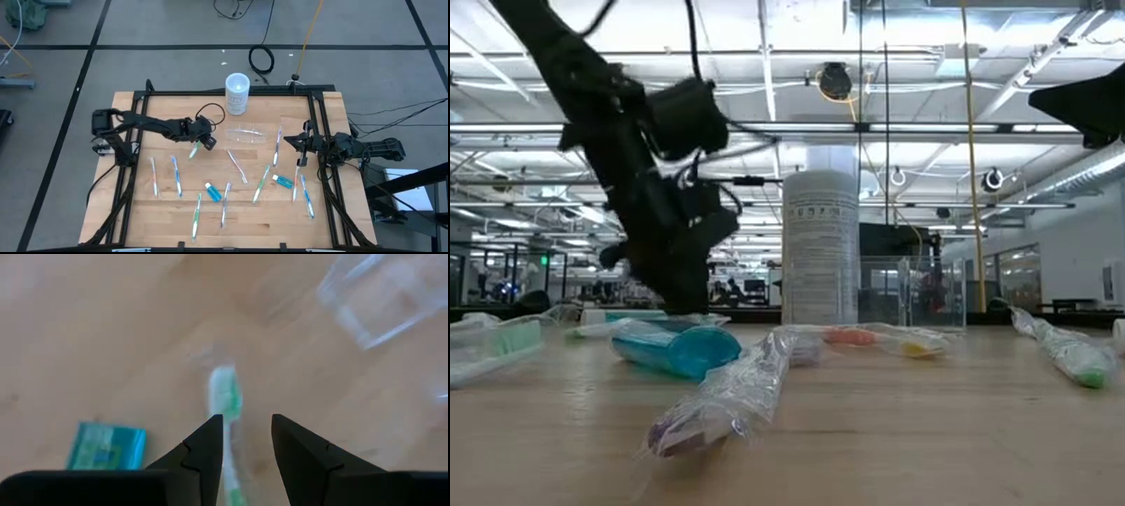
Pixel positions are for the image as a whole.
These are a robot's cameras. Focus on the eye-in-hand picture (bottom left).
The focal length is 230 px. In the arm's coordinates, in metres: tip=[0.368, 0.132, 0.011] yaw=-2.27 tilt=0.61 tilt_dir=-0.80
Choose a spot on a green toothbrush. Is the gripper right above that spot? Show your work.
Green toothbrush: at (225, 398)
Going straight down, the gripper lands at: (242, 424)
Error right in the image ≈ -0.009 m
Error up in the image ≈ 0.014 m
Image right, in the arm's axes = (cos(yaw), sin(yaw)) = (cos(-2.27), sin(-2.27)) = (-0.644, -0.765)
Image up, in the arm's axes = (-sin(yaw), cos(yaw)) = (0.765, -0.644)
Move = error right × image right + error up × image up = -0.009 × (-0.644, -0.765) + 0.014 × (0.765, -0.644) = (0.017, -0.002) m
Target = tip + move = (0.368, 0.132) + (0.017, -0.002) = (0.385, 0.130) m
Length of the move = √(0.017² + (-0.002)²) = 0.017 m
Lined up (within 0.02 m)? 0.017 < 0.02, so yes
